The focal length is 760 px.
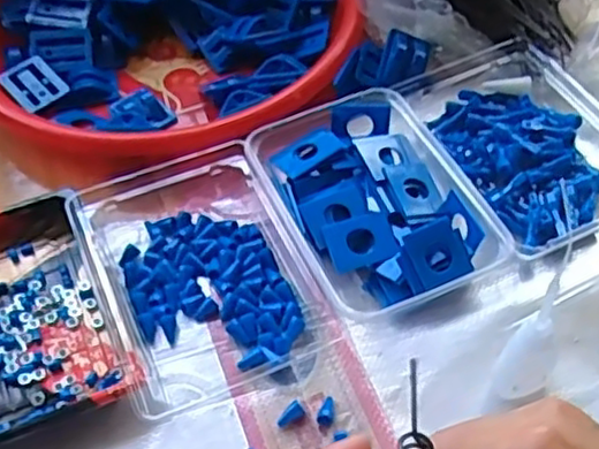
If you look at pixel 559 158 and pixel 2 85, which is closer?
pixel 559 158

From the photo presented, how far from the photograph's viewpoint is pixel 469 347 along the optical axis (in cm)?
43.2

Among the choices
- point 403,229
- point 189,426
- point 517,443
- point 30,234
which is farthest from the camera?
point 30,234

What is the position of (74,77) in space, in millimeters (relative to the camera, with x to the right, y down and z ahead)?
(-168, -110, 596)

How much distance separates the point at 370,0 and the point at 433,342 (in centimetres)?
29.3

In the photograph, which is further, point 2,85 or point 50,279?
point 2,85

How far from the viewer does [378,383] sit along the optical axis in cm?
42.3

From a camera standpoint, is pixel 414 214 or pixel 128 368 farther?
pixel 414 214

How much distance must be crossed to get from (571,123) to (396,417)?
243mm

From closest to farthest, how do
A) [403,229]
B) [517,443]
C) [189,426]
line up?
1. [517,443]
2. [189,426]
3. [403,229]

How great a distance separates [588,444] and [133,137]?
14.68 inches

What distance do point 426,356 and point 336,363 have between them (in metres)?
0.053

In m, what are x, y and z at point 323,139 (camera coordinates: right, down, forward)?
(0.016, -0.056, 0.512)

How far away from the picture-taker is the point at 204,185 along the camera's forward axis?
0.532m

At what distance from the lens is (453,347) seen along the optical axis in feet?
1.431

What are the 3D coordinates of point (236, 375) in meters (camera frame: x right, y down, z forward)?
(-0.036, 0.087, 0.435)

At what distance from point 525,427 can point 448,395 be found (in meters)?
0.151

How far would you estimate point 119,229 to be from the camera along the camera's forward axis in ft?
1.697

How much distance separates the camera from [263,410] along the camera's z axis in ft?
1.380

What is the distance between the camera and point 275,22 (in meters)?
0.601

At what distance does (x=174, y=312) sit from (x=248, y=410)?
0.081m

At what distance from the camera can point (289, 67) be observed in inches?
22.21

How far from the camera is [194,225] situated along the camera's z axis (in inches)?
19.82
